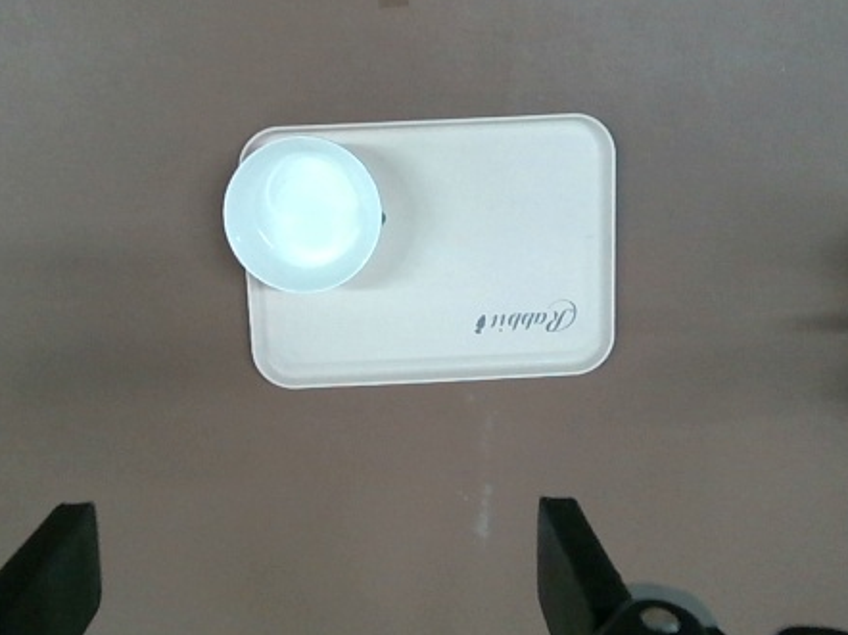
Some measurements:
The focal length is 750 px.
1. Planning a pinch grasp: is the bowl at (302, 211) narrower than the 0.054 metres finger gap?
nope
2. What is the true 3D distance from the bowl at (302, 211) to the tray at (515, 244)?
0.178 metres
